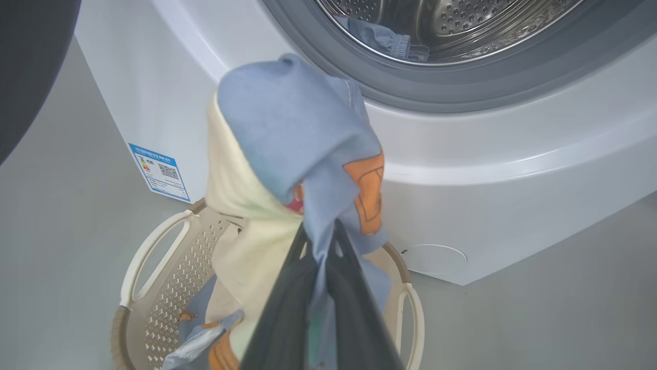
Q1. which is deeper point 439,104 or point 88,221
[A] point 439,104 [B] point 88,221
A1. [B] point 88,221

